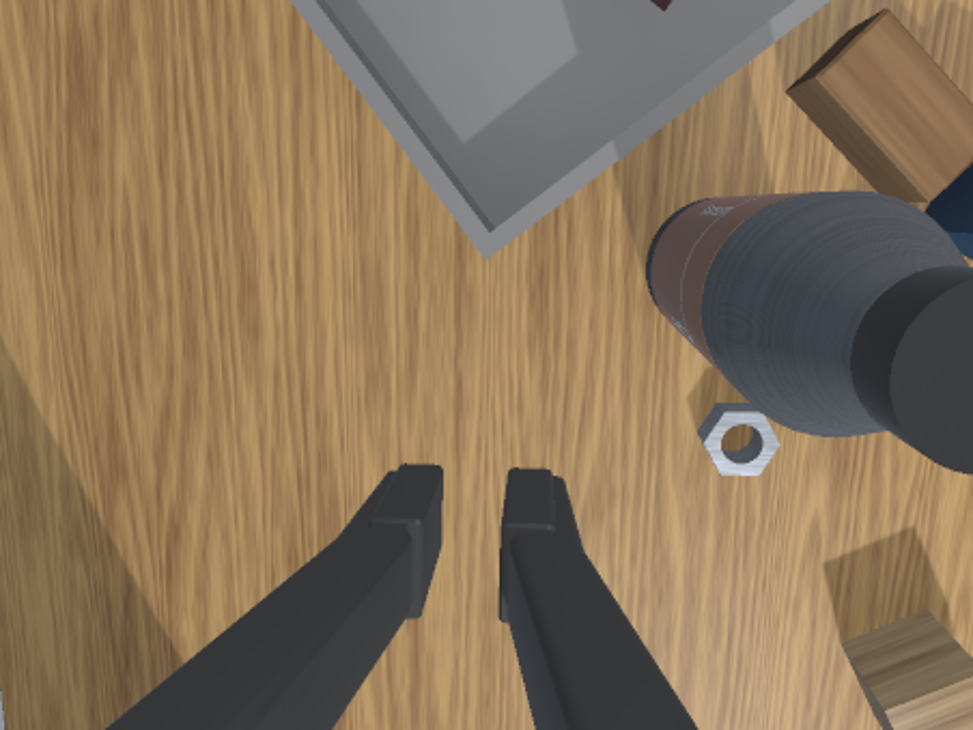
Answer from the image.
To touch the block at (892,110), the robot must shift its gripper 12.7 cm right, 8.3 cm up and 11.9 cm forward.
The side-to-side move that centers the gripper on the cube at (922,679) is 15.7 cm right.
Distance from the fingertips to the bottle: 7.5 cm.
From the fingertips, the distance to the nut comes to 17.8 cm.
Moving straight along its axis, the tool tip reaches the level of the cube at (922,679) after 11.8 cm.
Pixel (655,22) sits 19.8 cm from the gripper's fingertips.
